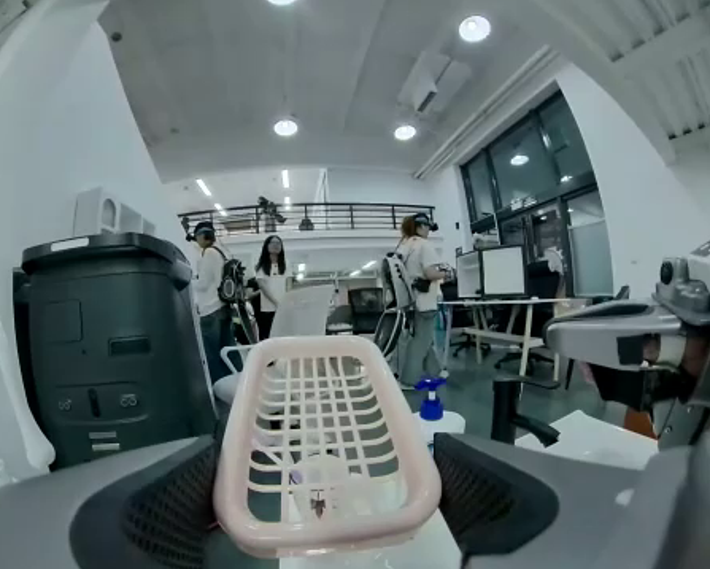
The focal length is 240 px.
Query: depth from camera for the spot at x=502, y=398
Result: Around 0.31 m.
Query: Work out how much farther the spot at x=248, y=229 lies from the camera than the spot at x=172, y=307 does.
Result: The spot at x=248, y=229 sits 5.21 m further back.
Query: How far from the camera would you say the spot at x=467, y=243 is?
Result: 5.92 m from the camera.
